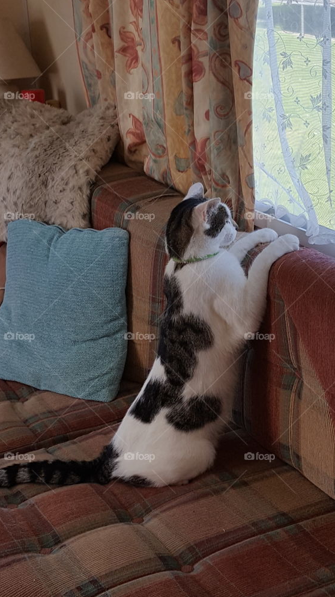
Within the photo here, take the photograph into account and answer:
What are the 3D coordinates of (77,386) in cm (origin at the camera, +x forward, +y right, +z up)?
(208, -27, -26)

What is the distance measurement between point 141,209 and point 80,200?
27 cm

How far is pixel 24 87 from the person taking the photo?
137 inches

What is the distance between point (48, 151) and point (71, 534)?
1405 mm

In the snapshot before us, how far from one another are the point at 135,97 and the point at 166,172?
0.31 meters

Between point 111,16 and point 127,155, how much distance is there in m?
0.47

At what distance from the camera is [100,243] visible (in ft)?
6.97

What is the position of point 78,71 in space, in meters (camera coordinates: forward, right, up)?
(3.06, -0.39, 1.00)

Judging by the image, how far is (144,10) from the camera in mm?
2145

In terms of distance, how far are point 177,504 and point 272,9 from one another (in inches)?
47.4

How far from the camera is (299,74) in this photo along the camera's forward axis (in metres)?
1.64

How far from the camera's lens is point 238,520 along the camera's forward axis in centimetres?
150

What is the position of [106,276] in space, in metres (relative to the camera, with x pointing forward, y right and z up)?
(2.10, -0.18, 0.07)

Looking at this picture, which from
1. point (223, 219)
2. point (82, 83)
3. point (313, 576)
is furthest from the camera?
point (82, 83)

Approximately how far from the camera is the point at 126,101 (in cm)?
239

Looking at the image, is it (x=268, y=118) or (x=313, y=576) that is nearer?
(x=313, y=576)

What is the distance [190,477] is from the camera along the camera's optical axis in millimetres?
1654

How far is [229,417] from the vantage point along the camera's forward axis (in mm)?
1771

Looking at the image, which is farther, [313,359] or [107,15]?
[107,15]

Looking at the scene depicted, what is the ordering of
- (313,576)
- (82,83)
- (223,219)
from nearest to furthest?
(313,576) → (223,219) → (82,83)

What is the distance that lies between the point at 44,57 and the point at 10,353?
5.82 feet

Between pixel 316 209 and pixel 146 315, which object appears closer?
pixel 316 209

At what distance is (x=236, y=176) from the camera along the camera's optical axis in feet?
6.36
